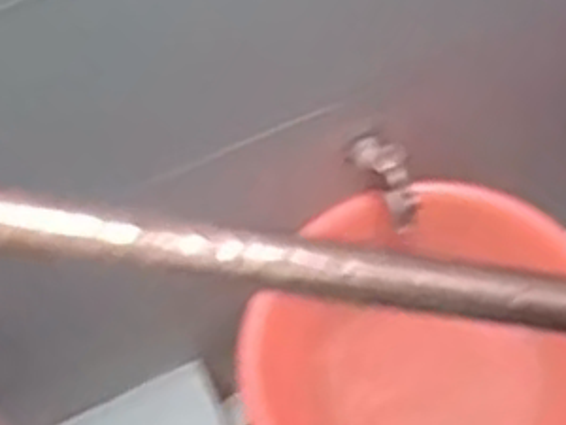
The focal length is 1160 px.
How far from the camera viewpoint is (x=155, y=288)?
4.075 ft

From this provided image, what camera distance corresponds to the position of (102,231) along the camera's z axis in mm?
350

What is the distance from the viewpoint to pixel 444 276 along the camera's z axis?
0.36 meters

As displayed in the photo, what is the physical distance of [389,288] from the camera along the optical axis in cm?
35.5

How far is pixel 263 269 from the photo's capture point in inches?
13.87

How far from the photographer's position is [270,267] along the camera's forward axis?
35.3cm

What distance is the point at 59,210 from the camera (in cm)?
35.2

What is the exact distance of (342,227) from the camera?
1.09 meters

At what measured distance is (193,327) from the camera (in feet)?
4.13

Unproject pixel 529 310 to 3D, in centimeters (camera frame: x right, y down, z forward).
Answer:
(7.7, 3.1, 36.2)
